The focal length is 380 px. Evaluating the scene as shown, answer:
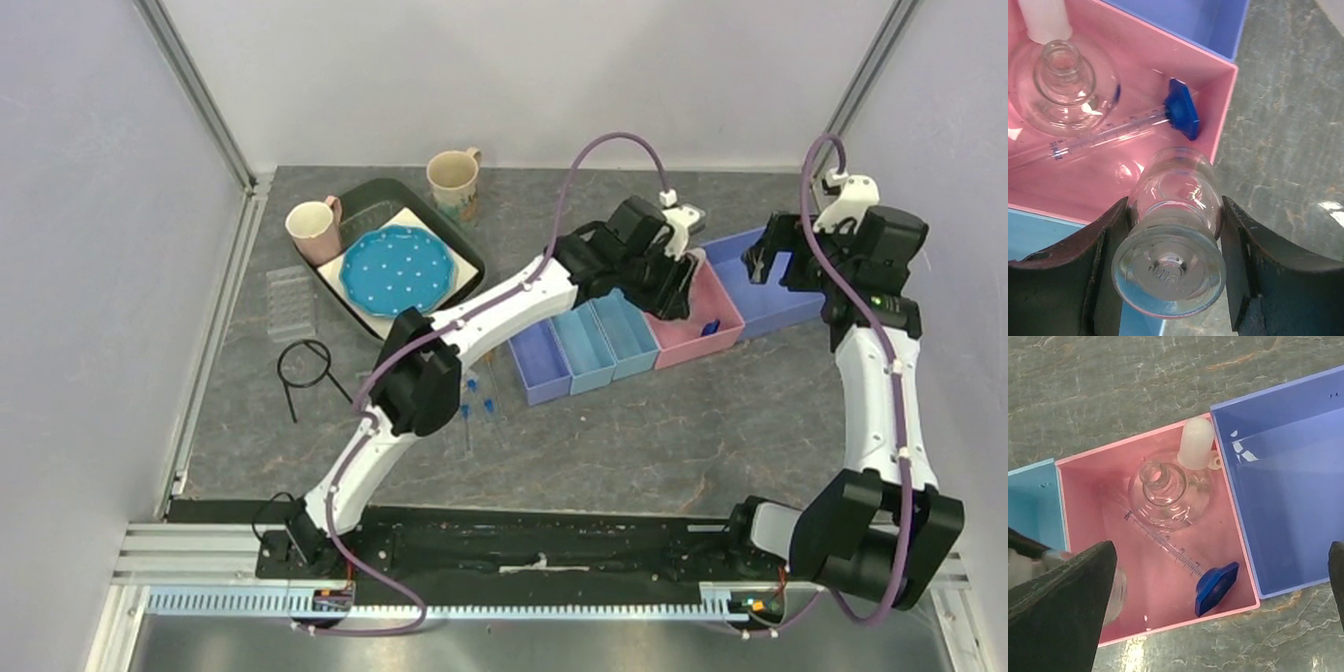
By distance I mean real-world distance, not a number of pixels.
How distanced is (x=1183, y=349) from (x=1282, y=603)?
0.985ft

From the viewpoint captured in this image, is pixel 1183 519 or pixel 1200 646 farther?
pixel 1200 646

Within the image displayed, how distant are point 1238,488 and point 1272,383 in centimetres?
12.1

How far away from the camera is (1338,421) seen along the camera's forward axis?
14.16 inches

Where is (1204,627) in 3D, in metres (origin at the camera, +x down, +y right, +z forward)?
(0.117, 0.028, 0.361)

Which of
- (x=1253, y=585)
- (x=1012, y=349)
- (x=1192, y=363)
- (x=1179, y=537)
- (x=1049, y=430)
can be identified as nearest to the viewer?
(x=1253, y=585)

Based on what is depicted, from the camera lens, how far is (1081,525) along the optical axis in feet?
1.209

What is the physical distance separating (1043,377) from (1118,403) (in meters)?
0.111

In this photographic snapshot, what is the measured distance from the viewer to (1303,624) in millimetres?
334

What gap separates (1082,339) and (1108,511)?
0.741ft

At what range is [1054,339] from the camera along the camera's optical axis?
0.493 metres

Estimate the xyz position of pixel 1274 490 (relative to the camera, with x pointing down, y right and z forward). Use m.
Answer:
(-0.013, 0.097, 0.366)

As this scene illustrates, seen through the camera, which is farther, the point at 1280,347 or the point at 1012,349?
the point at 1012,349

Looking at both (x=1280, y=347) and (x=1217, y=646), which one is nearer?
(x=1217, y=646)

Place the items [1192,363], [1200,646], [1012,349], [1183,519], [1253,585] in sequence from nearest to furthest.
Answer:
[1253,585]
[1183,519]
[1200,646]
[1192,363]
[1012,349]

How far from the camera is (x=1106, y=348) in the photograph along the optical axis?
0.467m

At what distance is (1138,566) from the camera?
15.38 inches

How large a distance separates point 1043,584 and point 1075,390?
1.321 feet

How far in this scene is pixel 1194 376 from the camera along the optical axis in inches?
16.69

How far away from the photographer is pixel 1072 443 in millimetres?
451

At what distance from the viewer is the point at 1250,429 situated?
372 millimetres

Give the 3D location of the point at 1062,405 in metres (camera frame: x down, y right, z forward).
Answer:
(-0.117, -0.133, 0.467)

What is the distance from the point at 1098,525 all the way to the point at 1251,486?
16.0 centimetres
